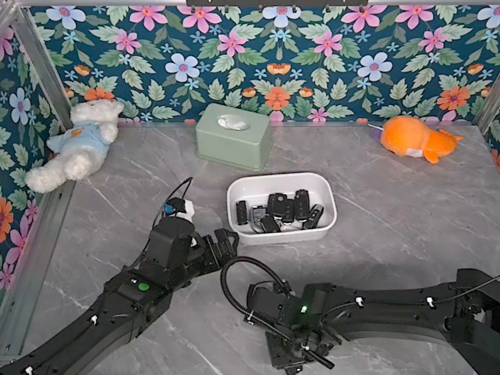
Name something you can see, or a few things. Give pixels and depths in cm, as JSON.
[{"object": "black slim car key", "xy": [315, 214], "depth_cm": 101.7}, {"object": "white storage box", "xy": [279, 207], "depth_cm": 102.1}, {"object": "black car key", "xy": [302, 203], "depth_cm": 102.0}, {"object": "white teddy bear plush", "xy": [82, 147], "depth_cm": 107.2}, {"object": "orange plush toy", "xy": [401, 135], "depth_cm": 110.4}, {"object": "green tissue box", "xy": [238, 136], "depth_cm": 108.6}]
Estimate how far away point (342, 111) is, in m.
1.227
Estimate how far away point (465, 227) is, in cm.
101.9
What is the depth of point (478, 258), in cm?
98.1
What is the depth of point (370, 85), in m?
1.172
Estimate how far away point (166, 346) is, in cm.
85.1
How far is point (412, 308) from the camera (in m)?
0.508
